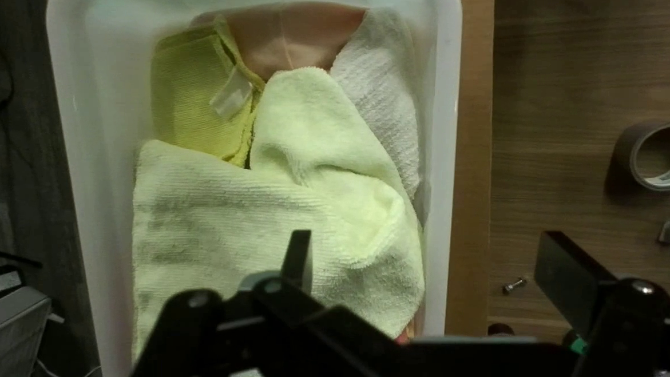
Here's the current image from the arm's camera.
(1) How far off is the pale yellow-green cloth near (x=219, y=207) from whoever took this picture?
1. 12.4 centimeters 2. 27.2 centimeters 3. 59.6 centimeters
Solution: 2
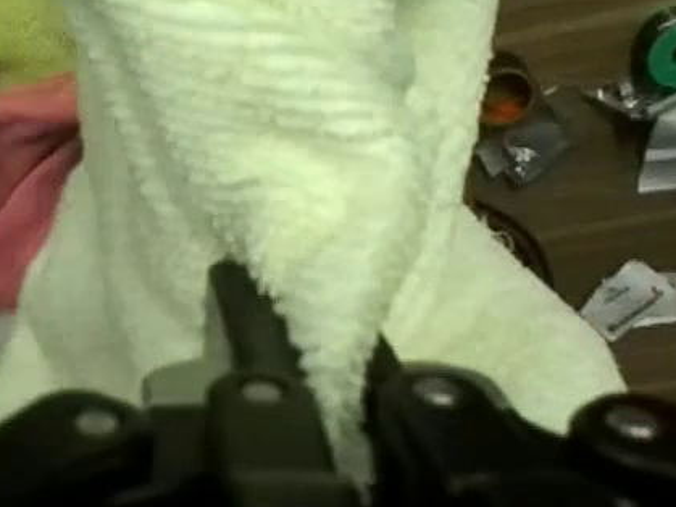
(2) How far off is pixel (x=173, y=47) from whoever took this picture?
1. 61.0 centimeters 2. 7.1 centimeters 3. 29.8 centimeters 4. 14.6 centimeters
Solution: 4
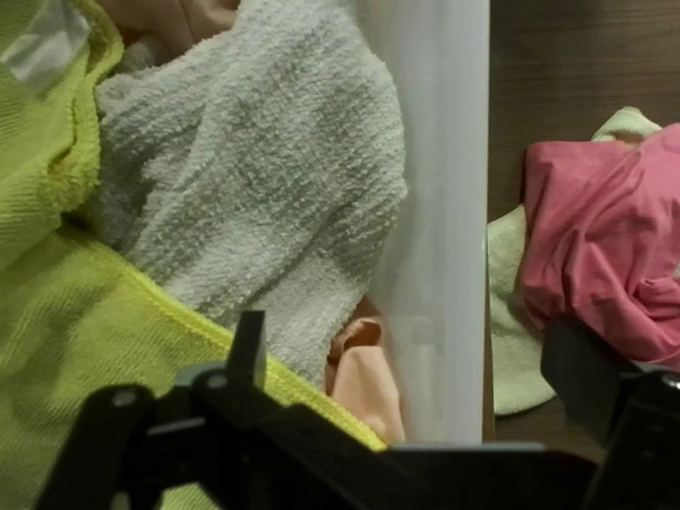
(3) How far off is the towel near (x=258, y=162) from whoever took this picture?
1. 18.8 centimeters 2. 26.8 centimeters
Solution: 1
